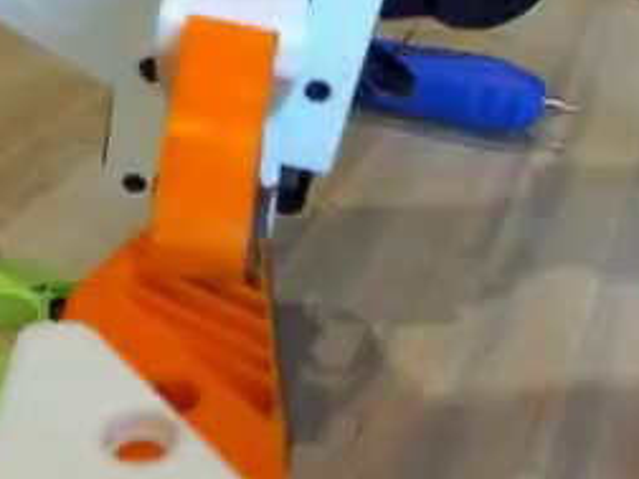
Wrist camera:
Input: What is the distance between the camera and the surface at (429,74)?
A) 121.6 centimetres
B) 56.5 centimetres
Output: B)
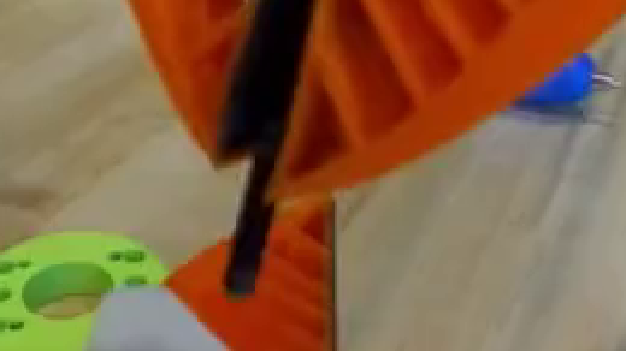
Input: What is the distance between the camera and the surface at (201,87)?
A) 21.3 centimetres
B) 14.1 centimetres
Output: B)
